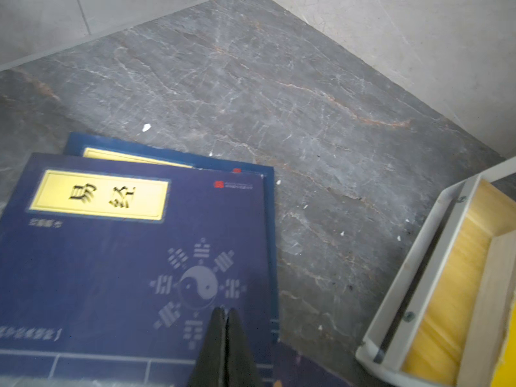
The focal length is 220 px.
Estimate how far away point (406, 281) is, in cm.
19.0
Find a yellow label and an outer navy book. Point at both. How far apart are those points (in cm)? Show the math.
Yellow label: pixel (73, 192), depth ≈ 16.1 cm
Outer navy book: pixel (122, 246), depth ≈ 14.7 cm
Gap across the image ≈ 5.5 cm
Depth gap = 16.1 - 14.7 = 1.4 cm
Total distance = √(gap across the image² + depth gap²) = √(5.5² + 1.4²) = 5.7 cm
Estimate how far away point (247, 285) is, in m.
0.14
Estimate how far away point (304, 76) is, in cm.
29.7
